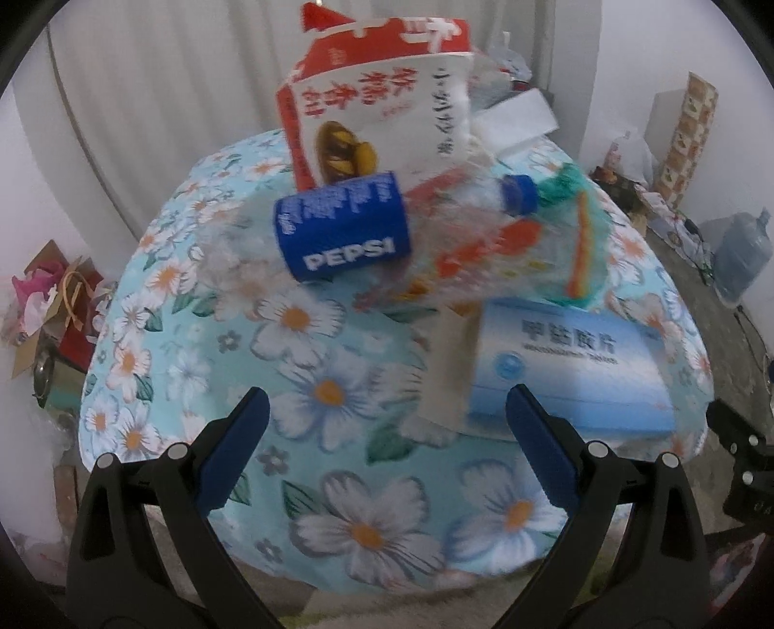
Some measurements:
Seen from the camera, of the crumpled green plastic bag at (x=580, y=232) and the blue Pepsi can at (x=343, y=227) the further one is the blue Pepsi can.
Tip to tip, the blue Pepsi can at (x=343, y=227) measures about 8 centimetres.
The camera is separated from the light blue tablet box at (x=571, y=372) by 13 centimetres.
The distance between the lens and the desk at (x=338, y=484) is 13 centimetres.
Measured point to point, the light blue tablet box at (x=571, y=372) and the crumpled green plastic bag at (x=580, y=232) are 7 centimetres apart.
